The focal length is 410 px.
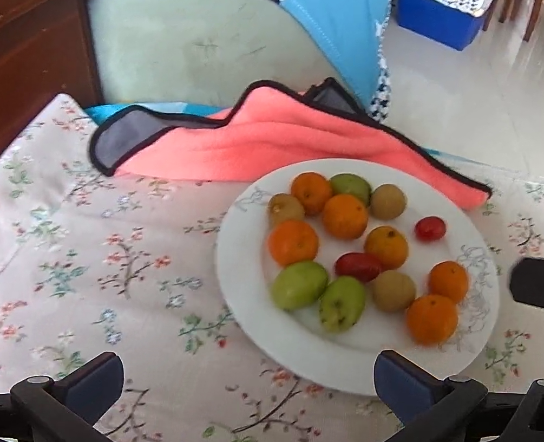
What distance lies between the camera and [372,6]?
335 mm

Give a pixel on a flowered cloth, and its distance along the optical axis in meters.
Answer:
[76, 273], 0.265 meters

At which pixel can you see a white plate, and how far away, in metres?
(243, 307), 0.242 metres

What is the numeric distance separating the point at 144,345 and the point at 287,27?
0.306 m

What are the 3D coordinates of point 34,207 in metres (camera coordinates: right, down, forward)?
(-0.199, -0.016, 0.299)

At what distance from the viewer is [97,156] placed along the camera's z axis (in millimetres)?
352

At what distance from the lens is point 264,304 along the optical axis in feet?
0.811

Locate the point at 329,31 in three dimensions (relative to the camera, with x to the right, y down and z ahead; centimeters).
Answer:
(5.6, -18.0, 35.0)

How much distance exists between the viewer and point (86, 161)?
14.01 inches

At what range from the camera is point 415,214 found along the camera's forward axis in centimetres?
31.8

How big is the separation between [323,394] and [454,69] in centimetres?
151.1

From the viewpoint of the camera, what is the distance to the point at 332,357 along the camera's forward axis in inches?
8.88

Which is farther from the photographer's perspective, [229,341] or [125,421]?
[229,341]

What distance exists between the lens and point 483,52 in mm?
1579

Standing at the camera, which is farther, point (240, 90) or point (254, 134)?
point (240, 90)

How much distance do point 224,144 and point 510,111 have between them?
1.281m

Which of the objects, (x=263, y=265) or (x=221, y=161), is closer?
(x=263, y=265)

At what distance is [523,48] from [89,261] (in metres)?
2.398

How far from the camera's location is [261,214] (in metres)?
0.300
